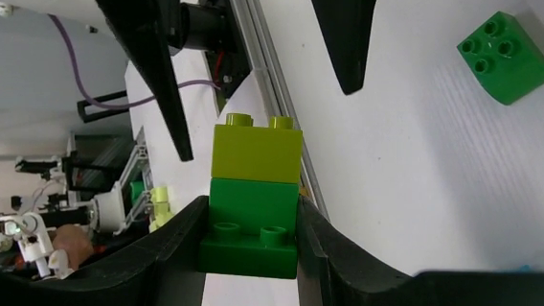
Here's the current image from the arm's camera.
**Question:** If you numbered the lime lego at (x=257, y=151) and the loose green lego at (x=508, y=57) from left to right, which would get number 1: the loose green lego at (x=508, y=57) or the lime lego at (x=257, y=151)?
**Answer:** the lime lego

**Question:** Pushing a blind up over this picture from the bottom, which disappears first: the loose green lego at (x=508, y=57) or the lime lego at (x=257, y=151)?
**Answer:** the lime lego

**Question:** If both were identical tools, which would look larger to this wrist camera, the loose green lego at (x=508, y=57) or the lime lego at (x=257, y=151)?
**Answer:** the lime lego

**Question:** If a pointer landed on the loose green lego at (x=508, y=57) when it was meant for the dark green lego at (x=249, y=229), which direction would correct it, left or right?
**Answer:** left

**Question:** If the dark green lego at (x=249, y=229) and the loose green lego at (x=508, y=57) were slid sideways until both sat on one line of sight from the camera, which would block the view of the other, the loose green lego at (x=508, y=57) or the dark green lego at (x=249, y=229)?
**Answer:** the dark green lego

